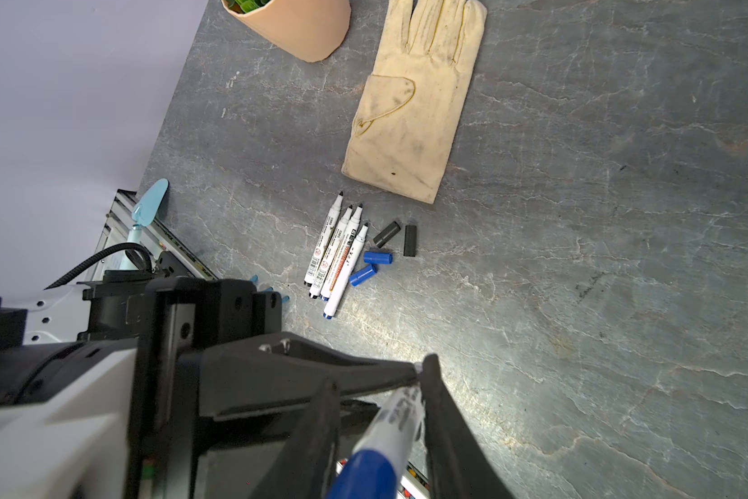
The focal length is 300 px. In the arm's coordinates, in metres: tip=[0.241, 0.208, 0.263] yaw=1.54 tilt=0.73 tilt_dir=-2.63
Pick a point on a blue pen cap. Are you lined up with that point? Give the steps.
Blue pen cap: pixel (374, 257)
Spot straight below the gripper: (476, 302)
Error right in the picture ≈ -0.114 m
Error up in the picture ≈ 0.044 m
Picture right, in the arm's axes = (cos(yaw), sin(yaw)) = (cos(1.54), sin(1.54)) = (0.031, 1.000)
Picture up, in the arm's axes = (-sin(yaw), cos(yaw)) = (-1.000, 0.031)
Move = error right × picture right + error up × picture up = -0.114 × (0.031, 1.000) + 0.044 × (-1.000, 0.031) = (-0.048, -0.113) m
Target = tip + move = (0.241, 0.208) + (-0.048, -0.113) = (0.193, 0.095) m
Distance to move = √((-0.048)² + (-0.113)²) = 0.123 m
Lined up (within 0.02 m)? 0.123 ≥ 0.02, so no
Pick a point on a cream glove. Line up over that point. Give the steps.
Cream glove: pixel (404, 125)
Spot straight below the gripper: (476, 302)
Error right in the picture ≈ -0.076 m
Error up in the picture ≈ 0.196 m
Picture right, in the arm's axes = (cos(yaw), sin(yaw)) = (cos(1.54), sin(1.54)) = (0.031, 1.000)
Picture up, in the arm's axes = (-sin(yaw), cos(yaw)) = (-1.000, 0.031)
Move = error right × picture right + error up × picture up = -0.076 × (0.031, 1.000) + 0.196 × (-1.000, 0.031) = (-0.198, -0.070) m
Target = tip + move = (0.241, 0.208) + (-0.198, -0.070) = (0.043, 0.138) m
Distance to move = √((-0.198)² + (-0.070)²) = 0.210 m
Lined up to begin with (within 0.02 m)? 0.210 ≥ 0.02, so no
